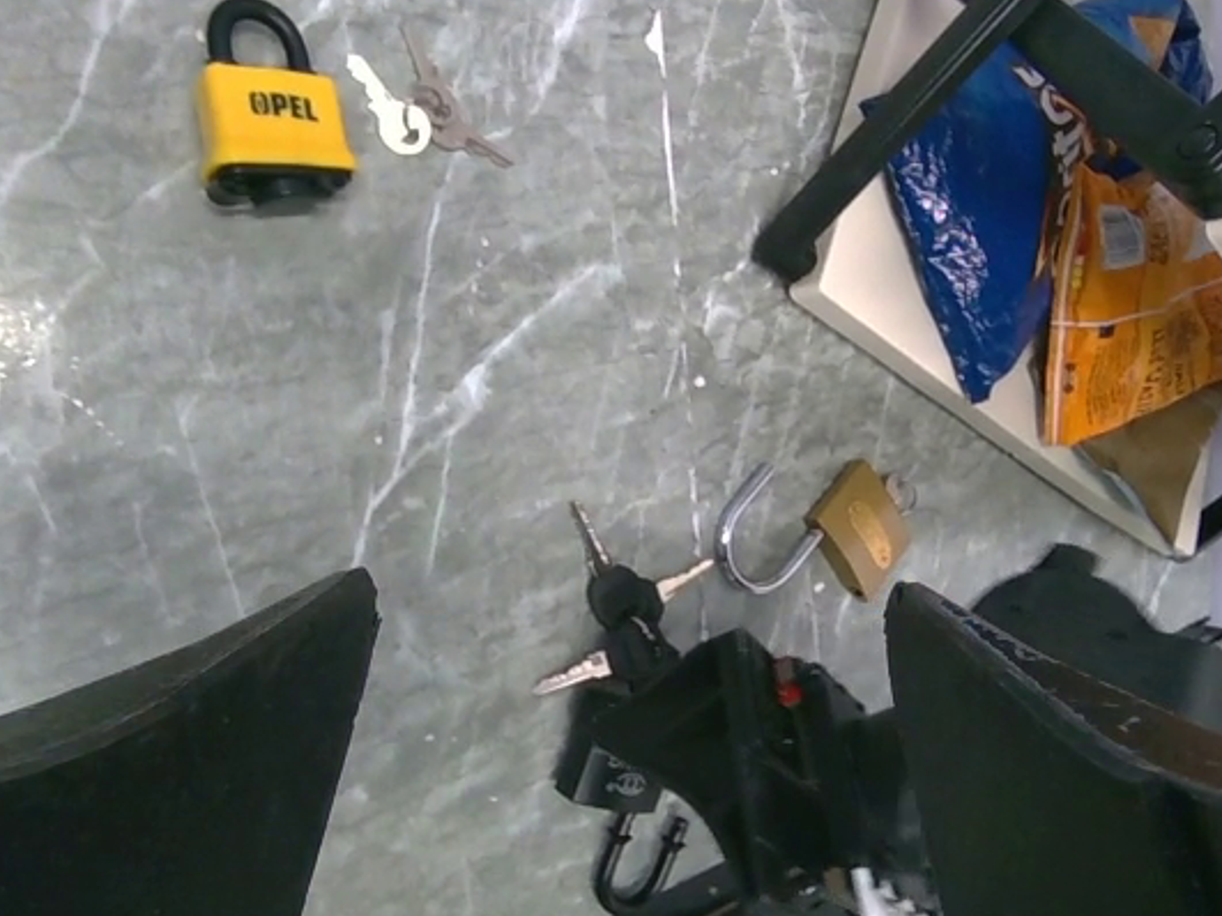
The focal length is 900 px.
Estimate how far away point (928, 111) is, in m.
0.411
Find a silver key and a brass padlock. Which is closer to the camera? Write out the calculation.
Silver key: at (592, 668), depth ≈ 41.8 cm
Brass padlock: at (277, 150), depth ≈ 29.8 cm
Comparison: 29.8 < 41.8
Closer to the camera: brass padlock
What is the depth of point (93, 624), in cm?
30.1
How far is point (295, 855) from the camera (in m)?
0.120
